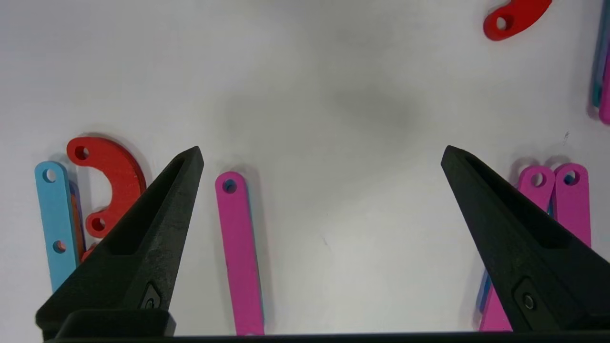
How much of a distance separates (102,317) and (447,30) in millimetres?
216

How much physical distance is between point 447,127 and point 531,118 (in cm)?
5.3

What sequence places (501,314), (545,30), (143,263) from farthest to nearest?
(501,314) > (545,30) > (143,263)

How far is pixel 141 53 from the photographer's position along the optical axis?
0.199m

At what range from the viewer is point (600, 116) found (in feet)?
0.605

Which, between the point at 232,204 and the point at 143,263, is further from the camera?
the point at 232,204

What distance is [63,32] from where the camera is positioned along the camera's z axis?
0.200 m

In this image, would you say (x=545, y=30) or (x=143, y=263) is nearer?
(x=143, y=263)

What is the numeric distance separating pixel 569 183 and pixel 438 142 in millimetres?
87

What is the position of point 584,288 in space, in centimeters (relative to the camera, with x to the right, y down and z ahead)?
(6.0, 2.5, 6.4)

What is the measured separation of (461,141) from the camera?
0.653 feet

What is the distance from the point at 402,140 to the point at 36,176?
0.243 m

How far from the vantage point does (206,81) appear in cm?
20.0

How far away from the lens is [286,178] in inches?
8.19

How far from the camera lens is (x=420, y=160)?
0.202 m

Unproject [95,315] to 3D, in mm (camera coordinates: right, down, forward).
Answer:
(-40, 28, 58)

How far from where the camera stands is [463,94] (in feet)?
0.638

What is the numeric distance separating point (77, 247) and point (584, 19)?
1.182 ft

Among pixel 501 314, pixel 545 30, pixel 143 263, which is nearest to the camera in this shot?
pixel 143 263

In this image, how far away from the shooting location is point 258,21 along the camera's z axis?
19.3 centimetres

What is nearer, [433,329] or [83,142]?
[83,142]

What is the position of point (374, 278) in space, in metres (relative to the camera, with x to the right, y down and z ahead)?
(0.052, 0.078, 0.217)

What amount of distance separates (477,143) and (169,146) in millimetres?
205
